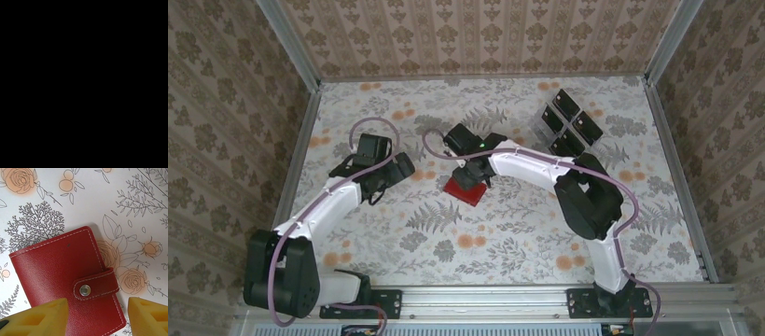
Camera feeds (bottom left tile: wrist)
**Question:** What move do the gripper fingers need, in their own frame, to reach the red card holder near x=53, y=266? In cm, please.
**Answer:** left 3.8cm, up 1.1cm and forward 3.2cm

